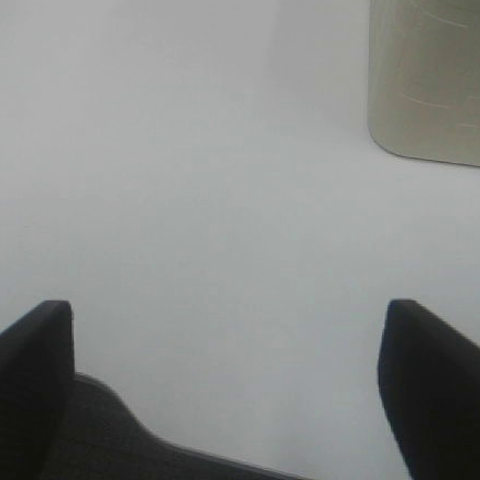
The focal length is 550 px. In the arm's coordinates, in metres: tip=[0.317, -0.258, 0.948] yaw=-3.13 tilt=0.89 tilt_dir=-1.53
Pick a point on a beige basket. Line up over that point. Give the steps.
Beige basket: pixel (475, 62)
Going straight down, the gripper lands at: (232, 449)
Offset right in the image ≈ 0.147 m
Offset up in the image ≈ 0.201 m
Image right, in the arm's axes = (cos(yaw), sin(yaw)) = (cos(-3.13), sin(-3.13)) = (-1.000, -0.012)
Image up, in the arm's axes = (-sin(yaw), cos(yaw)) = (0.012, -1.000)
Move = offset right × image right + offset up × image up = 0.147 × (-1.000, -0.012) + 0.201 × (0.012, -1.000) = (-0.145, -0.203) m
Goal = tip + move = (0.317, -0.258) + (-0.145, -0.203) = (0.172, -0.461) m
Distance to move = √((-0.145)² + (-0.203)²) = 0.249 m
Lined up before moving (within 0.02 m)? 0.249 ≥ 0.02, so no
